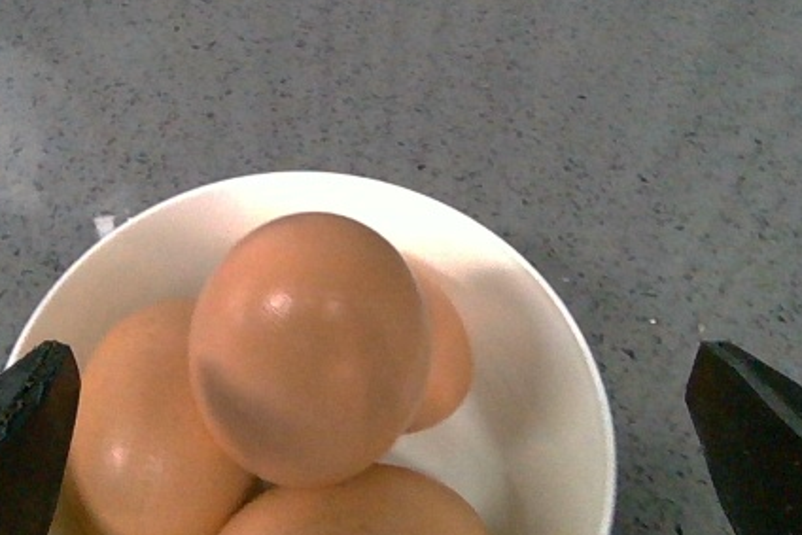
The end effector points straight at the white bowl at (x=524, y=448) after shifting 1.5 inches to the right and 2.2 inches down.
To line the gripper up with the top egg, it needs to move 0.3 inches to the left.
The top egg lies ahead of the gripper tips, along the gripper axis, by 0.5 inches.
